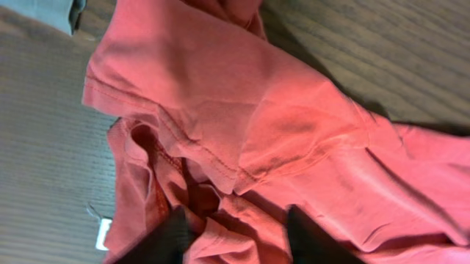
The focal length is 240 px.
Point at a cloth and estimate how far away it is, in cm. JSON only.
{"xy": [242, 139], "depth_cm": 16.2}
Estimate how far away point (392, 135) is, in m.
0.198
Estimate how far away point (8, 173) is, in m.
0.170
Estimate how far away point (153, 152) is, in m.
0.161
